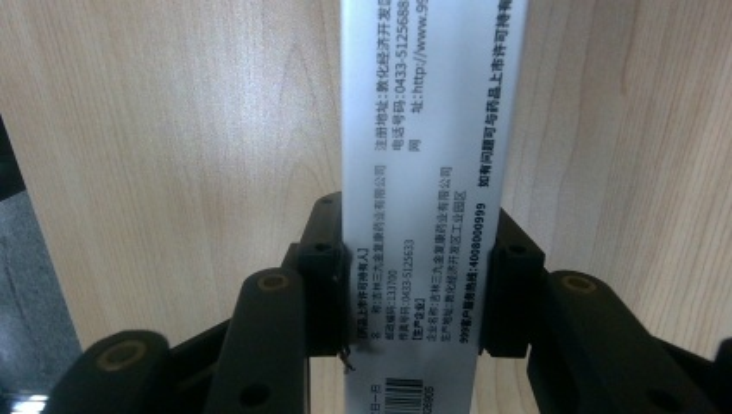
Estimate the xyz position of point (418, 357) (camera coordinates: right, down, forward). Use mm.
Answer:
(10, 29, 71)

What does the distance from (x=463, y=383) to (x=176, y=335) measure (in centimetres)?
17.2

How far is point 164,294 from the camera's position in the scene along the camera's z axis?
0.186 meters

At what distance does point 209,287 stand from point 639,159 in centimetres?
20.1

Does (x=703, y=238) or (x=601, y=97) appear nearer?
(x=601, y=97)

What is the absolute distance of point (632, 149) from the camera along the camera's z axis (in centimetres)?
15.2

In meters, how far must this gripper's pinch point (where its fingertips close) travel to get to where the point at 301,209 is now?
0.067

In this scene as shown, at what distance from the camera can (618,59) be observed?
0.460ft

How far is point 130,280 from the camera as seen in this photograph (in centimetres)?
18.4

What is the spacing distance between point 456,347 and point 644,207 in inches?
5.54

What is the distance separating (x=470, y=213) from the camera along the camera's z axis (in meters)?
0.060

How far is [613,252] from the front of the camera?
169 mm

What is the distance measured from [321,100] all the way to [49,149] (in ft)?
0.399

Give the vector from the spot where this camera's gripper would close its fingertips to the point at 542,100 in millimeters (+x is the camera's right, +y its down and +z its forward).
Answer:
(61, -50, 34)

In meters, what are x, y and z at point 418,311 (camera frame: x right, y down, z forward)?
(0.010, 0.019, 0.068)

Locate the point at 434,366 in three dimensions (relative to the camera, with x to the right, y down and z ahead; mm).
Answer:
(13, 31, 72)

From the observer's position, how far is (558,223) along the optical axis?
16.5 cm

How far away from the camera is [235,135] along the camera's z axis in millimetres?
156

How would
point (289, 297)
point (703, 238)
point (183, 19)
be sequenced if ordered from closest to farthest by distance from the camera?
point (289, 297)
point (183, 19)
point (703, 238)

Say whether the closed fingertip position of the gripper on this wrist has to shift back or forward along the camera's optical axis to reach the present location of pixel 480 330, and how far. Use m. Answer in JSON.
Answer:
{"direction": "back", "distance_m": 0.041}

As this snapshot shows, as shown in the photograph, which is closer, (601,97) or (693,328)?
(601,97)

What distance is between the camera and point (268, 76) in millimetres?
147

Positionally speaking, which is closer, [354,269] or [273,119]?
[354,269]

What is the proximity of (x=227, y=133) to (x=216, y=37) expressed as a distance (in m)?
0.037

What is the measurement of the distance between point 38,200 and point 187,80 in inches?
3.72

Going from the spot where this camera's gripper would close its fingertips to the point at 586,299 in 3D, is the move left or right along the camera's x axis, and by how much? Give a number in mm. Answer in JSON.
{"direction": "right", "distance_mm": 30}

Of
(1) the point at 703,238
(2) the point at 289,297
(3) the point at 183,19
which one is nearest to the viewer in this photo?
(2) the point at 289,297
